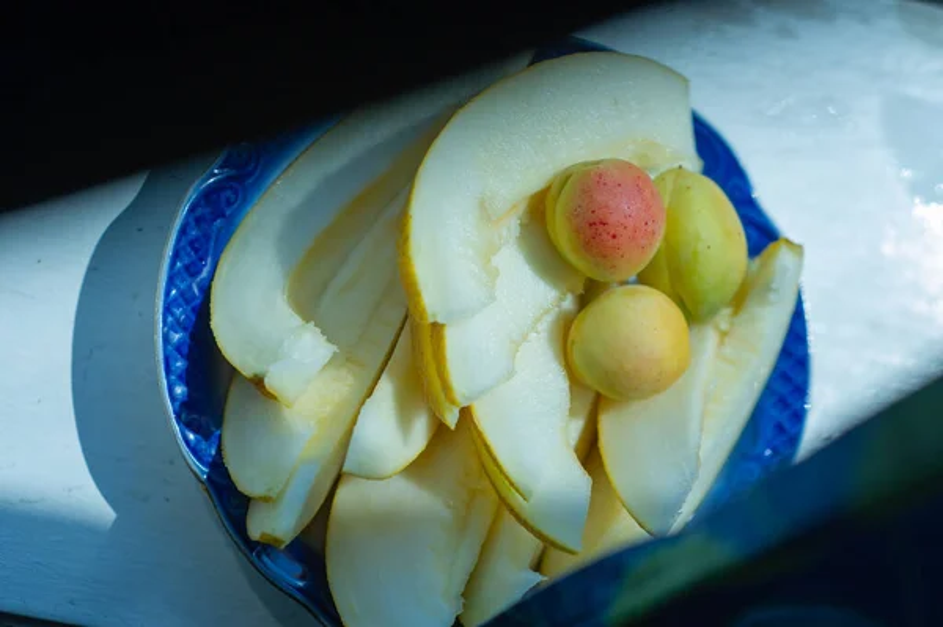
The range from the camera to the point at (495,326) is 48.4 cm.
The small apricot at (605,219) lies at roughly 47.8 cm from the camera.
The z-distance from the camera to the melon wedge at (299,219) is 50.5 cm.
